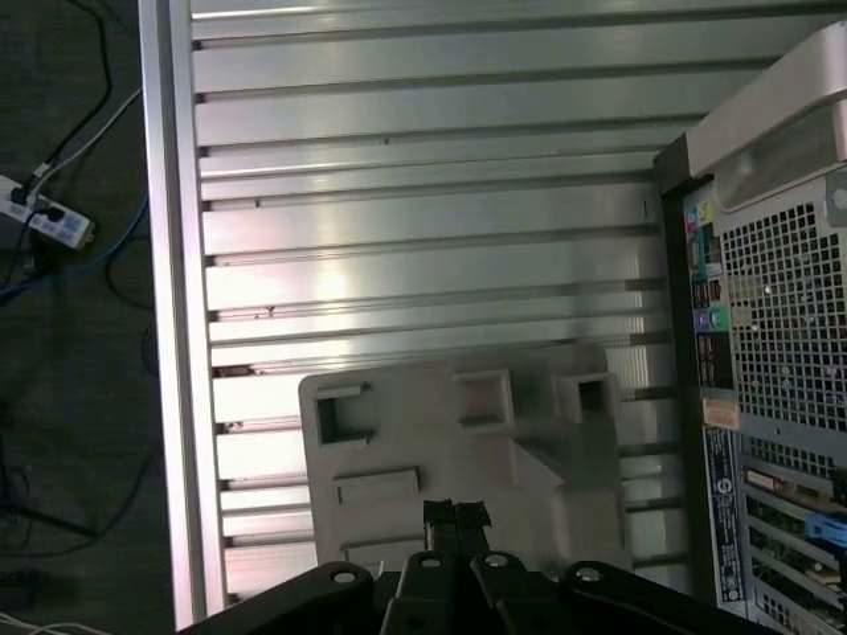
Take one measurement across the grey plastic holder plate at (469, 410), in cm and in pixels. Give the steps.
Physical size ~ 21.6 cm
Opposite edges: (308, 481), (617, 454)
Size in the image = sqrt((617 - 308)**2 + (481 - 454)**2) = 310 px
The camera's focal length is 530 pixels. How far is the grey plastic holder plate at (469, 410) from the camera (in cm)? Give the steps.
Depth = focal length * physical size / size in the image = 530 * 21.6 / 310 = 36.9 cm
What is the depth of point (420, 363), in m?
0.37
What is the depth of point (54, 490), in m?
1.17
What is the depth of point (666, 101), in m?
0.38
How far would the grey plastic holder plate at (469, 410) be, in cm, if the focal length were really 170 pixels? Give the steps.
Depth = focal length * physical size / size in the image = 170 * 21.6 / 310 = 11.8 cm
